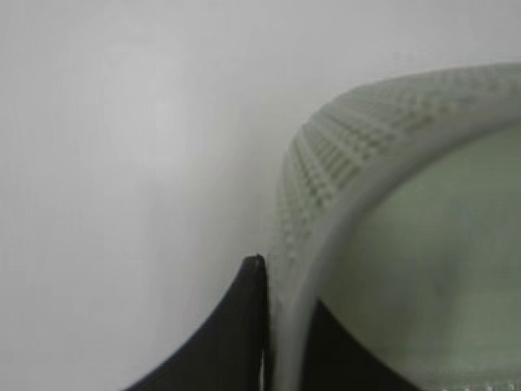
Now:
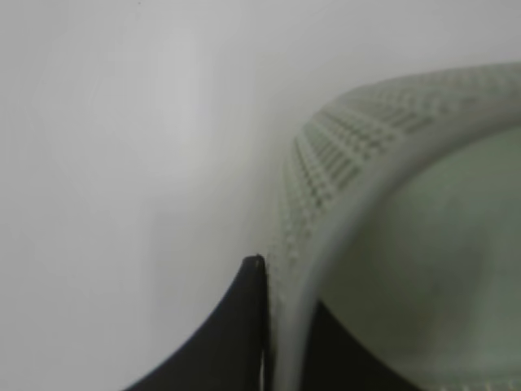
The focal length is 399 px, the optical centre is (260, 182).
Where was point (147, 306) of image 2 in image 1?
[72, 266]
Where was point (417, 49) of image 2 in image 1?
[274, 19]
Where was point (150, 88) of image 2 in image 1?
[47, 68]
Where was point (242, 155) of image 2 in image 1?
[139, 121]
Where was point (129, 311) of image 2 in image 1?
[56, 272]
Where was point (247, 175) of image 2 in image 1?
[146, 138]
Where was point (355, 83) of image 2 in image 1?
[227, 51]
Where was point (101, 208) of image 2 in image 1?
[17, 180]
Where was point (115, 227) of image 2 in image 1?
[32, 196]
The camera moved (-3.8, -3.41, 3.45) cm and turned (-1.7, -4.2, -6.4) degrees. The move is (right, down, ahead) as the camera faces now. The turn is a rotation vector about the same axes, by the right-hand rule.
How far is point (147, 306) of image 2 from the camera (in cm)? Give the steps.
Same point in image 1: (72, 266)
Lens distortion: small
With the camera's turn undone = (72, 266) rotated by (1.7, 4.2, 6.4) degrees = (100, 232)
Disparity in y = 232 - 306 = -74 px
Pixels from centre = 232 - 182 = 50 px
Depth = (focal length * move down - pixels from centre * move ahead) / disparity = (399 * (-3.41) - 50 * 3.45) / (-74) = (-1360.59 - 172.5) / (-74) = -1533.09 / (-74) = 20.7 cm
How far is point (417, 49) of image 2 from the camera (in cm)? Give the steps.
Same point in image 1: (274, 19)
Lens distortion: small
With the camera's turn undone = (274, 19) rotated by (1.7, 4.2, 6.4) degrees = (323, 8)
Disparity in x = 323 - 417 = -94 px
Pixels from centre = 323 - 260 = 63 px
Depth = (focal length * move right - pixels from centre * move ahead) / disparity = (399 * (-3.8) - 63 * 3.45) / (-94) = (-1516.2 - 217.35) / (-94) = -1733.55 / (-94) = 18.4 cm
